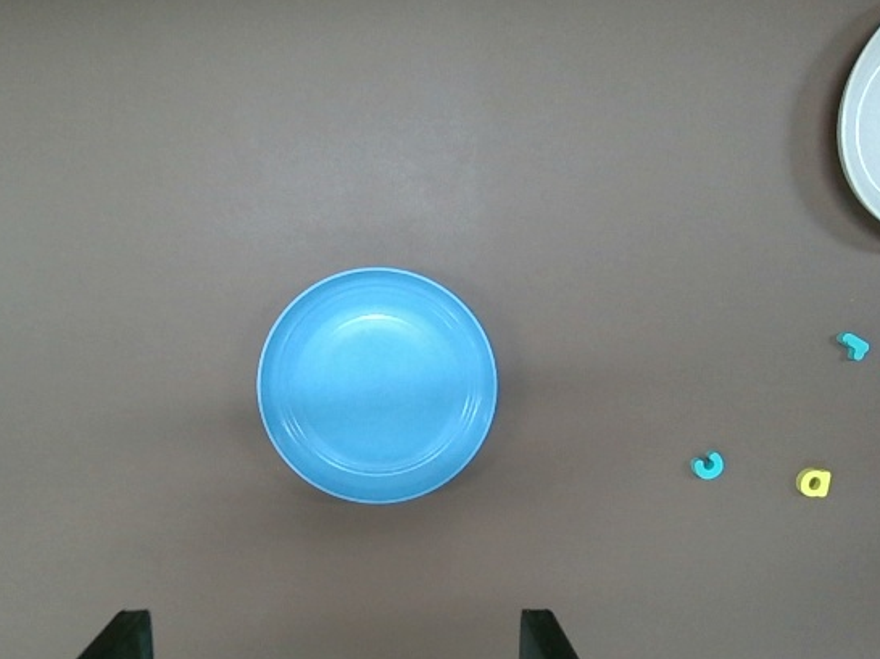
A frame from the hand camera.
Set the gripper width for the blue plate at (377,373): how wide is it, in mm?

It's about 195 mm across.

